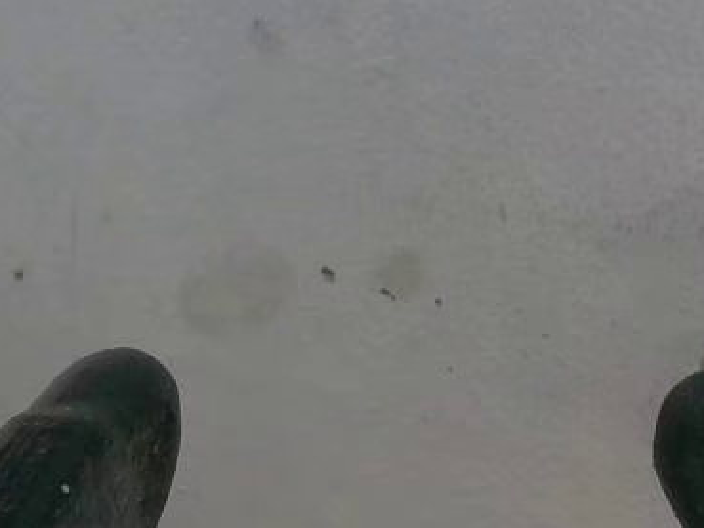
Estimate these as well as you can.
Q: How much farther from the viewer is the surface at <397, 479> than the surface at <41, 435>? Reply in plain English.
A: 0.316 m more distance.
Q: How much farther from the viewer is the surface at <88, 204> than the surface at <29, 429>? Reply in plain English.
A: 0.389 m more distance.
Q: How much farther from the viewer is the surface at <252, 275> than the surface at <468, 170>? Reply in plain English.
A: 0.061 m more distance.
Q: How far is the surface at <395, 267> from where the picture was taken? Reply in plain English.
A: I'd estimate 0.376 m.
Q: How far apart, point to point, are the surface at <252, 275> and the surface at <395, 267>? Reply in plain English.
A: Straight line: 0.084 m.
